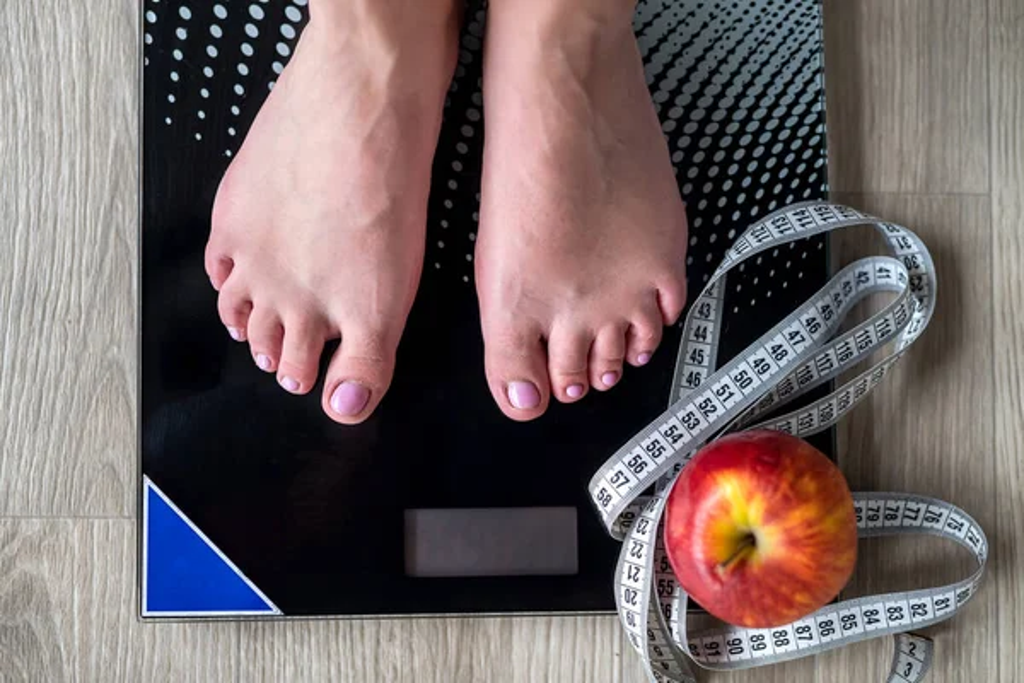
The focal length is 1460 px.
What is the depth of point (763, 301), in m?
0.64
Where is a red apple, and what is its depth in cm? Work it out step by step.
Location: (762, 528)
Endpoints: (729, 436), (792, 620)
Size in the image = sqrt((792 - 729)^2 + (620 - 436)^2) = 194 px
Physical size: about 7.7 cm
Distance from the camera = focal length * physical size / size in the image = 1460 * 7.7 / 194 = 57.9 cm
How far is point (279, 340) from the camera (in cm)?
61.8
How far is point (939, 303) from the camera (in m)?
0.65
